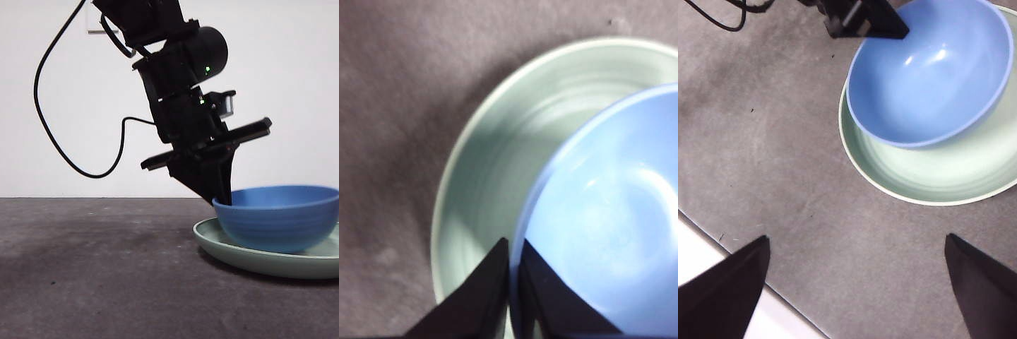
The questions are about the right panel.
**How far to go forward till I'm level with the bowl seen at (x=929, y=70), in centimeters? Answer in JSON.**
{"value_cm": 21.5}

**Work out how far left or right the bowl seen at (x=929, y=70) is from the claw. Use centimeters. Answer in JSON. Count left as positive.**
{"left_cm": -6.8}

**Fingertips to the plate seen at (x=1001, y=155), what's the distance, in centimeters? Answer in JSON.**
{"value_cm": 20.1}

